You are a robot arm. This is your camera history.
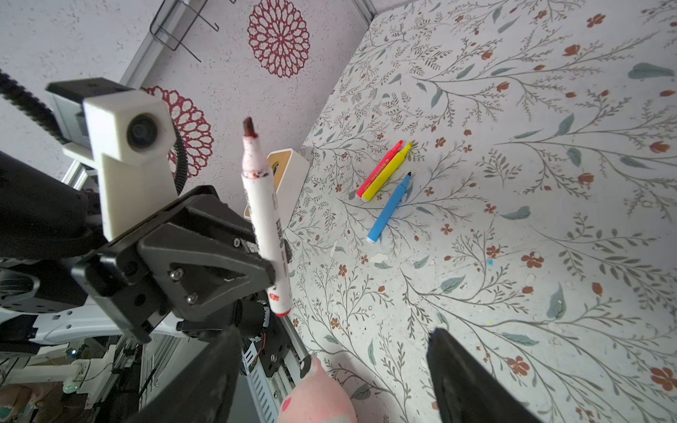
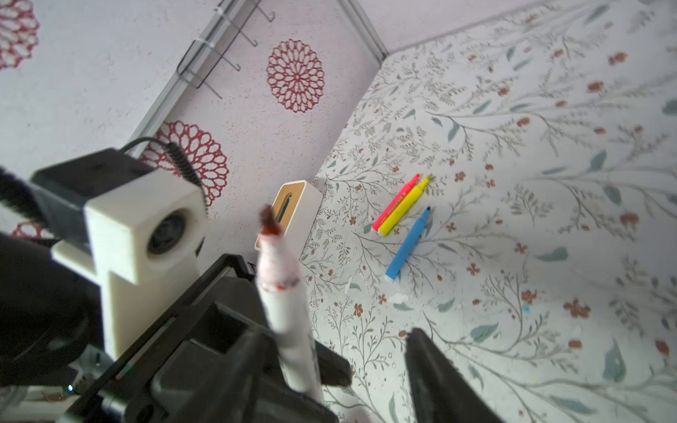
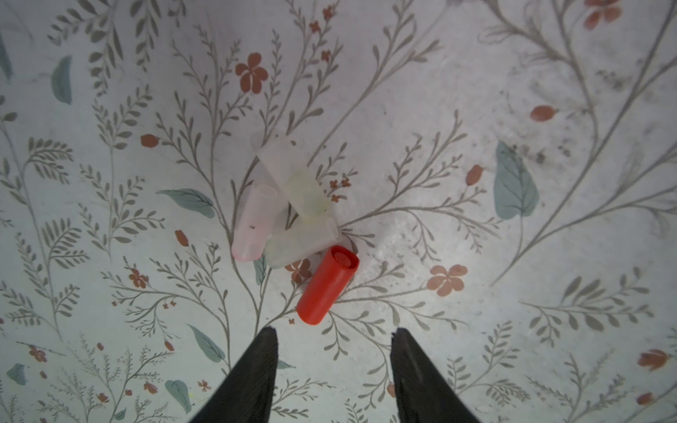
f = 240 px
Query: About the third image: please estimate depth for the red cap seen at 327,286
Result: About 11.5 cm.
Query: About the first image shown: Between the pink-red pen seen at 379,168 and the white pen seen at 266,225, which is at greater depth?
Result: The pink-red pen.
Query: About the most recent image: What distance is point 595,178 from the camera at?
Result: About 9.7 cm.
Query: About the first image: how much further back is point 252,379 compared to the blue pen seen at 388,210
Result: About 7.4 cm.
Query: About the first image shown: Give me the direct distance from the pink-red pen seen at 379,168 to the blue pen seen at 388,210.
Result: About 8.1 cm.
